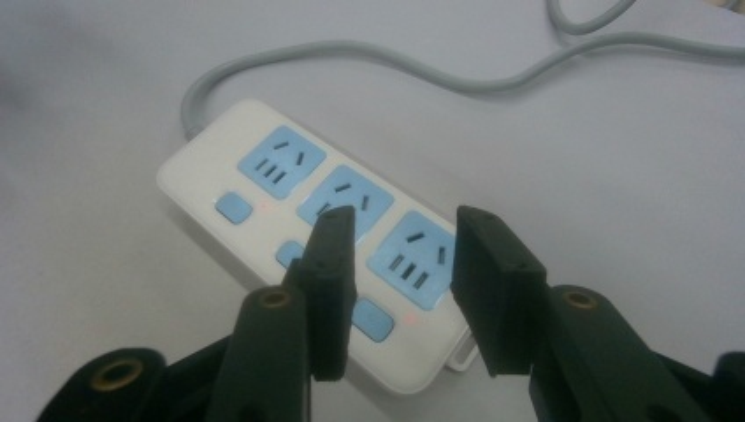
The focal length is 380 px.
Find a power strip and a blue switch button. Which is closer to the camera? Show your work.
Power strip: pixel (257, 176), depth ≈ 18.7 cm
Blue switch button: pixel (371, 320), depth ≈ 15.2 cm
Compare the depths: 15.2 < 18.7
Closer: blue switch button
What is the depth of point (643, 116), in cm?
22.9
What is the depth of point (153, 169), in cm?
22.9
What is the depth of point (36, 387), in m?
0.175
